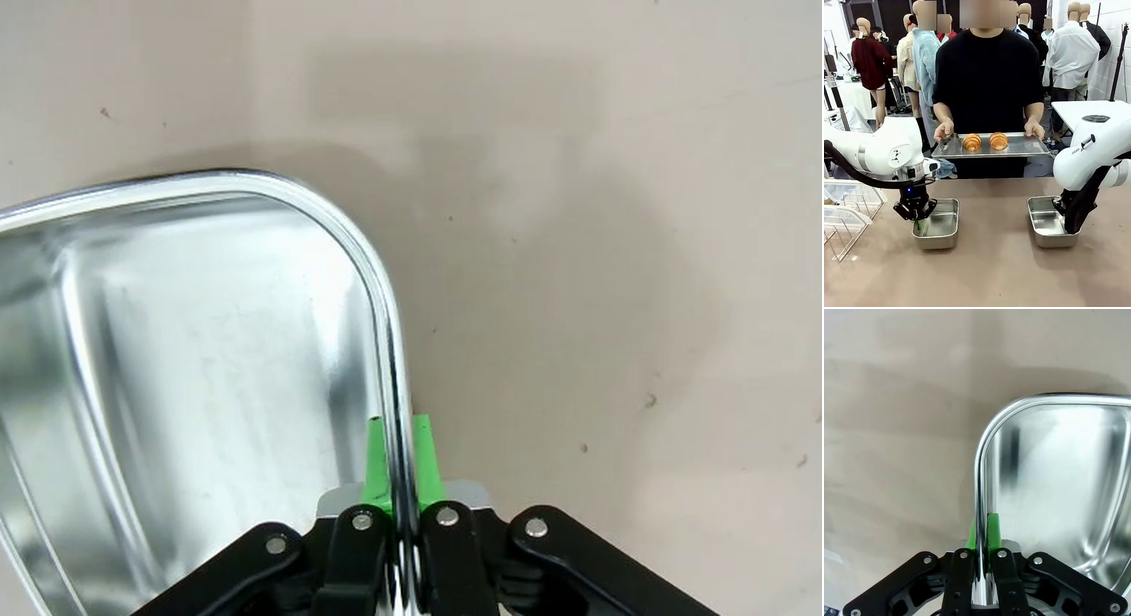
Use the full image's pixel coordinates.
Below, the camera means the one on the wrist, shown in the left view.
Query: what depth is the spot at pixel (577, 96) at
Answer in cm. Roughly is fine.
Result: Approximately 13 centimeters
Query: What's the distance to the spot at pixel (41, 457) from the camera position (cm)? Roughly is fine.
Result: Approximately 15 centimeters
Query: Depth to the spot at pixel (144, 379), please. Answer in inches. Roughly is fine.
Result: Approximately 6 inches
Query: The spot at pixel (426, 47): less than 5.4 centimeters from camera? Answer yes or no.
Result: No
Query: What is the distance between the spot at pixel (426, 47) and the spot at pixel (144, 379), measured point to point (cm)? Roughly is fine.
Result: Approximately 13 centimeters
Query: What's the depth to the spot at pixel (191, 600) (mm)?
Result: Approximately 78 millimeters
